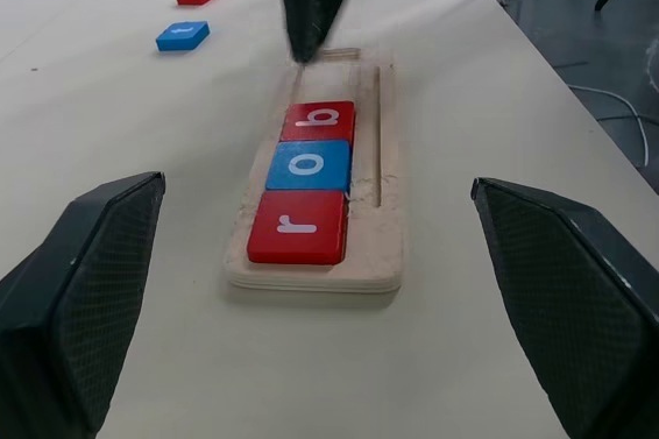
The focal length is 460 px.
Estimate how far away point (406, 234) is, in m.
0.16
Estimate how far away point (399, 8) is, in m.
0.32
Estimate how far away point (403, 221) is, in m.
0.17
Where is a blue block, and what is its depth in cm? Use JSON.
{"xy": [303, 165], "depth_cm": 17.9}
